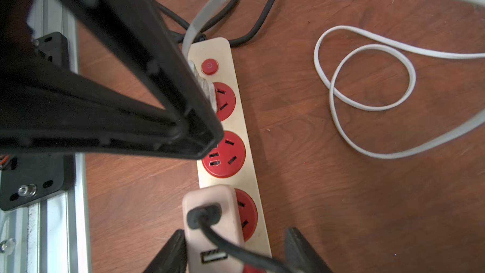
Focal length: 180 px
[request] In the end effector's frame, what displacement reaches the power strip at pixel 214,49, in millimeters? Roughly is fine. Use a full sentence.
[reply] The move that takes the tool tip to the power strip at pixel 214,49, in its own frame, is 23 mm left, 80 mm up and 122 mm forward.
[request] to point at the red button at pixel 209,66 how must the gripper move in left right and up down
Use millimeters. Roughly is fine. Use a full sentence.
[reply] The end effector points straight at the red button at pixel 209,66 after shifting 27 mm left and 68 mm up.
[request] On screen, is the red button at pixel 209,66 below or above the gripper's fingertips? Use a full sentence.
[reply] In the photo, the red button at pixel 209,66 is above the gripper's fingertips.
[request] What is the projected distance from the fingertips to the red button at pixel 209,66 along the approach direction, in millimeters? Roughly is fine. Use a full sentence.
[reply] The along-axis distance from the fingertips to the red button at pixel 209,66 works out to 109 mm.
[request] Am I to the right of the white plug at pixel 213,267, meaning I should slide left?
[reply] yes
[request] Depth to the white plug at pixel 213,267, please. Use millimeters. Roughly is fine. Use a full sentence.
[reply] The depth at the white plug at pixel 213,267 is 81 mm.
